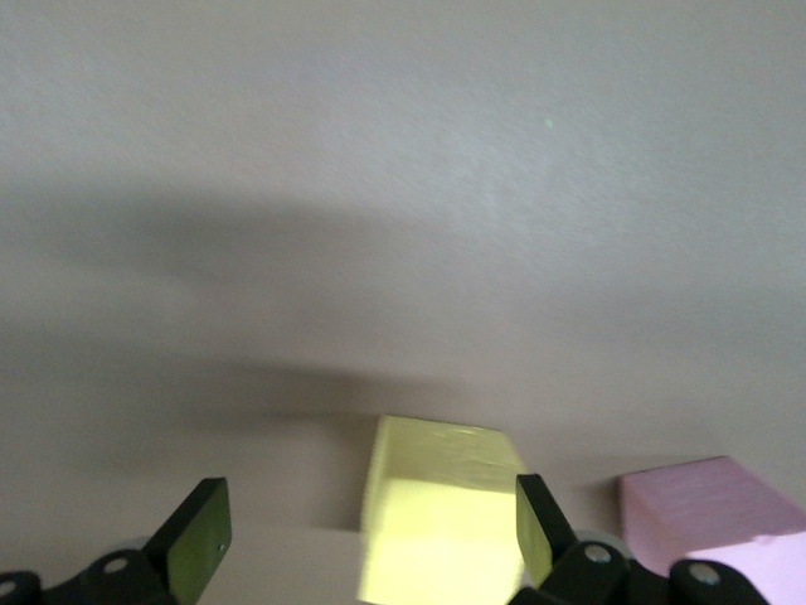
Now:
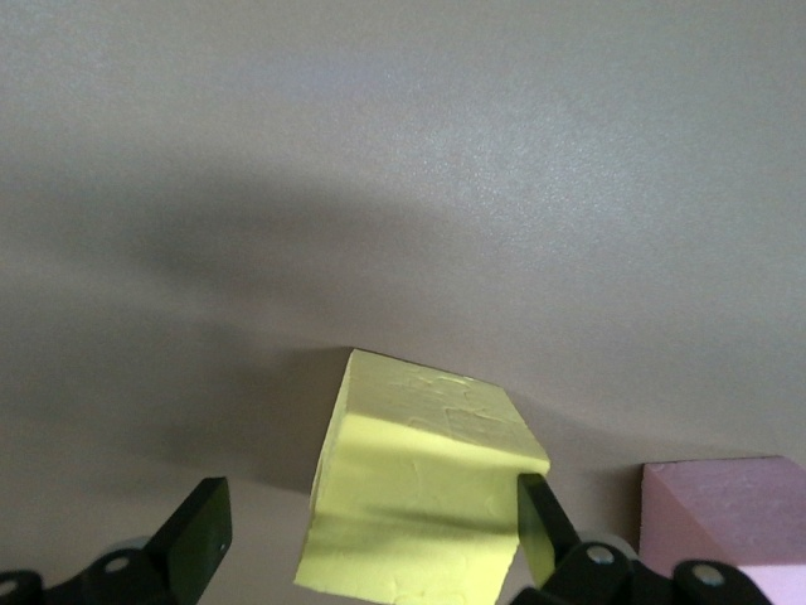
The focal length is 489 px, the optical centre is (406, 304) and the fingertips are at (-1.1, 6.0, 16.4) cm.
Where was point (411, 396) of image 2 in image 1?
[436, 453]
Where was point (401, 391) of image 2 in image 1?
[428, 450]
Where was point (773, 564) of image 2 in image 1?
[716, 547]
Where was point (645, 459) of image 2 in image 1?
[619, 471]
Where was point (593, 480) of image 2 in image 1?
[580, 494]
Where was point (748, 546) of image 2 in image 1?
[699, 535]
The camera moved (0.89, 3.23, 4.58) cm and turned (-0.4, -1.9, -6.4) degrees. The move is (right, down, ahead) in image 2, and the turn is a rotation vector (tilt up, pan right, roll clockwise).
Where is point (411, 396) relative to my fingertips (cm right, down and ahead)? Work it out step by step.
Same point in image 1: (436, 453)
Lens distortion: small
With the camera's turn undone = (436, 453) rotated by (0.4, 1.9, 6.4) degrees = (436, 453)
Shift in y = 453 - 396 = 57 px
Pixels from centre = 453 - 304 = 149 px
Depth = (focal length × move down - pixels from centre × move ahead) / shift = (489 × 3.23 - 149 × 4.58) / 57 = (1579.47 - 682.42) / 57 = 897.05 / 57 = 15.7 cm
Right of the camera = (x - centre x) × depth / focal length = (411 - 406) × 15.7 / 489 = 0.2 cm
Down from the camera = (y - centre y) × depth / focal length = (396 - 304) × 15.7 / 489 = 3.0 cm
From the fingertips = (right, down, depth) - fingertips = (0.2, 3.0, 15.7) - (-1.1, 6.0, 16.4) = (1.3, -3.0, -0.7) cm
Between the fingers? no
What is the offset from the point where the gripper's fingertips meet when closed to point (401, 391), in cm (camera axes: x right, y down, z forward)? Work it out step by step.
Same point in image 1: (428, 450)
Lens distortion: small
With the camera's turn undone = (428, 450) rotated by (0.4, 1.9, 6.4) degrees = (428, 449)
Shift in y = 449 - 391 = 58 px
Pixels from centre = 449 - 304 = 145 px
Depth = (focal length × move down - pixels from centre × move ahead) / shift = (489 × 3.23 - 145 × 4.58) / 58 = (1579.47 - 664.1) / 58 = 915.37 / 58 = 15.8 cm
Right of the camera = (x - centre x) × depth / focal length = (401 - 406) × 15.8 / 489 = -0.2 cm
Down from the camera = (y - centre y) × depth / focal length = (391 - 304) × 15.8 / 489 = 2.8 cm
From the fingertips = (right, down, depth) - fingertips = (-0.2, 2.8, 15.8) - (-1.1, 6.0, 16.4) = (0.9, -3.2, -0.6) cm
Between the fingers? no
